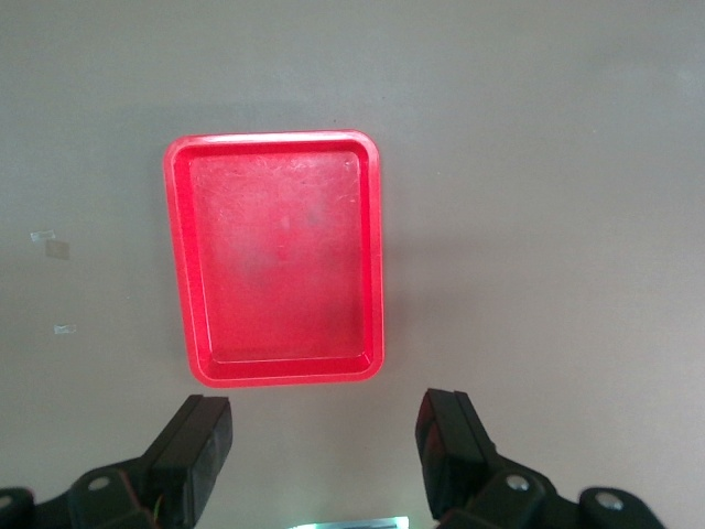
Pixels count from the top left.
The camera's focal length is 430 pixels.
depth check: the surface at 169,137 vs the surface at 479,474, which is farther
The surface at 169,137.

Is the surface at 193,496 further back in the scene than the surface at 127,447? Answer yes or no.
No.

I'd like the distance from the camera to the surface at 264,130.
Around 53.9cm.

